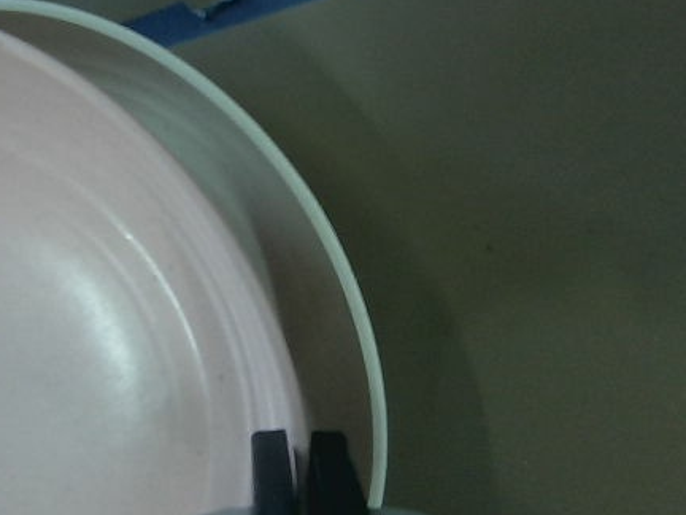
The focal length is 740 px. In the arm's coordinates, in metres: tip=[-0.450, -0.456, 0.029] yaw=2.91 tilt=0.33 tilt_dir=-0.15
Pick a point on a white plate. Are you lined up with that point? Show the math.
White plate: at (10, 355)
Where the gripper would land: (334, 409)
Gap right in the image ≈ -0.079 m
Gap up in the image ≈ 0.018 m
Image right, in the arm's axes = (cos(yaw), sin(yaw)) = (cos(2.91), sin(2.91)) = (-0.973, 0.230)
Image up, in the arm's axes = (-sin(yaw), cos(yaw)) = (-0.230, -0.973)
Move = gap right × image right + gap up × image up = -0.079 × (-0.973, 0.230) + 0.018 × (-0.230, -0.973) = (0.073, -0.036) m
New position = tip + move = (-0.450, -0.456) + (0.073, -0.036) = (-0.377, -0.492) m
Distance to move = √(0.073² + (-0.036)²) = 0.081 m
Lined up (within 0.02 m)? 0.081 ≥ 0.02, so no
